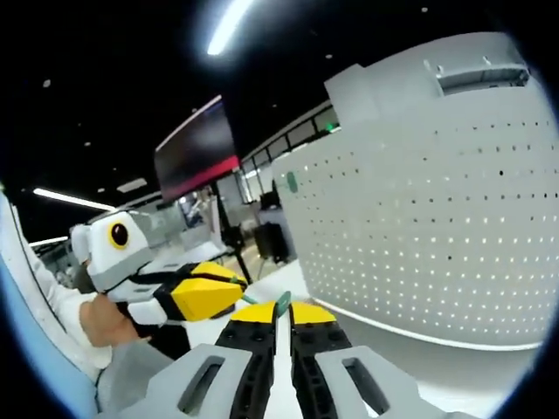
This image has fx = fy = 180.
In terms of distance to the camera, between the spot at x=398, y=140 and the spot at x=200, y=230 the larger belongs to the spot at x=200, y=230.
Between the spot at x=293, y=265 and the spot at x=403, y=337, the more distant from the lens is the spot at x=293, y=265.
Seen from the camera, the spot at x=317, y=250 lies at a depth of 38.2 cm.
